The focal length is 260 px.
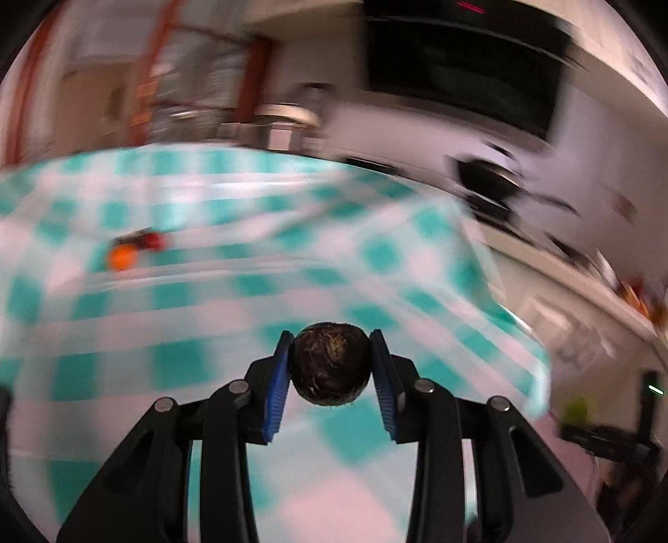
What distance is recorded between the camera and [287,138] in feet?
3.326

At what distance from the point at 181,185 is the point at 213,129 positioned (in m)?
1.330

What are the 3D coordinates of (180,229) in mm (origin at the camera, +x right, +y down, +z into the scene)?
(-283, -86, 413)

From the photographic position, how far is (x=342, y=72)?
108.5cm

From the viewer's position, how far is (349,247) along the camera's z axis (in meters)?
0.447

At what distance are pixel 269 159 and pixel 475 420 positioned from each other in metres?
0.584

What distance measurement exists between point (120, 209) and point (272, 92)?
4.747 ft

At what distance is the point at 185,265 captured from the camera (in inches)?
13.21

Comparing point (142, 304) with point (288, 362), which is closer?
point (288, 362)

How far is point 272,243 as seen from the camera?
45.4 cm

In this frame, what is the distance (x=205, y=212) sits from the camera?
0.442 metres

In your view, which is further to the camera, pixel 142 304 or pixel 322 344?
pixel 142 304

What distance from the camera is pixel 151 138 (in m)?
1.013

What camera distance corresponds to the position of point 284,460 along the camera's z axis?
0.453ft

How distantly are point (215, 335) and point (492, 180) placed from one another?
841 mm

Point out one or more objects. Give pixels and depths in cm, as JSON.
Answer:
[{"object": "small orange fruit", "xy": [122, 256], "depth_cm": 27.0}, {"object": "teal-and-white checked tablecloth", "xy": [200, 301], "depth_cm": 27.1}, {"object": "dark brown fuzzy fruit", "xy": [330, 363], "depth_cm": 10.3}]

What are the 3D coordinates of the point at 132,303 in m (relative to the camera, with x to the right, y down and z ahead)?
(-0.234, 0.032, 0.230)

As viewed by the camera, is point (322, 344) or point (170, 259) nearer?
point (322, 344)
